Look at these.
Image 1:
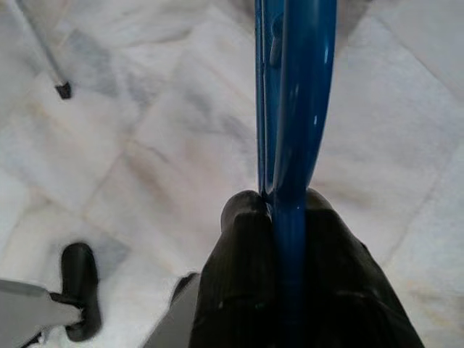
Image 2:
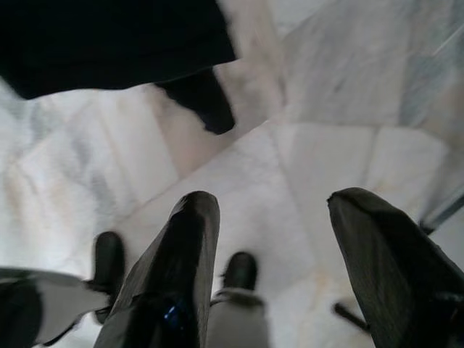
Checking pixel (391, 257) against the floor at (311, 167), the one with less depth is pixel (391, 257).
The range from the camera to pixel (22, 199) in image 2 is 70.3 centimetres.
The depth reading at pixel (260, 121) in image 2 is 67.2 centimetres.
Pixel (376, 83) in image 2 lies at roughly 66.2 centimetres from the camera.
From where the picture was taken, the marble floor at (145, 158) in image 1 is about 63.9 centimetres away.
